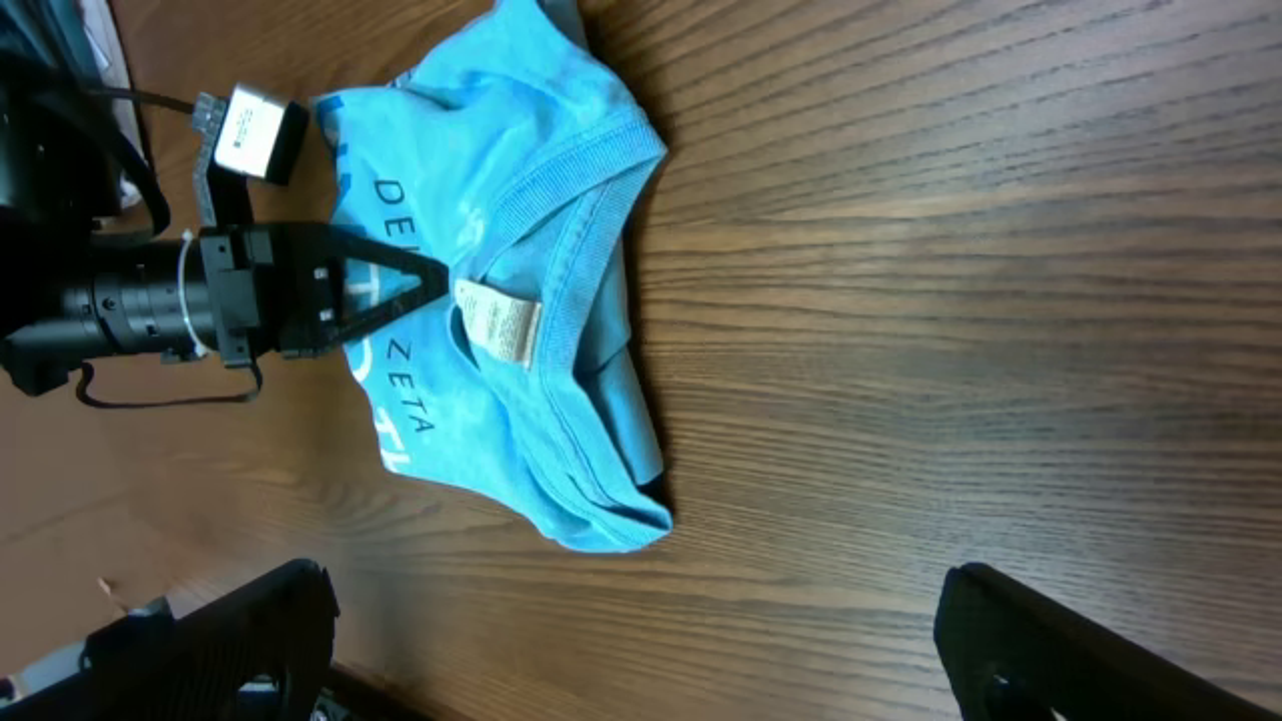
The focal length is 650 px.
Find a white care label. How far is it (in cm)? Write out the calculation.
Position in the image: (501, 319)
Opposite edges: (461, 313), (536, 336)
Apparent span = sqrt((536 - 461)^2 + (336 - 313)^2) = 78 px
Physical span ≈ 3.6 cm
Depth = focal length * physical span / apparent span = 650 * 3.6 / 78 = 30.0 cm
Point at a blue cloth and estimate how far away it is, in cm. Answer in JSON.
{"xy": [495, 153], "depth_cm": 27.3}
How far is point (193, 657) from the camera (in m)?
0.066
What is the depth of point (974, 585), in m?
0.086
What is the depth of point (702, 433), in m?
0.305
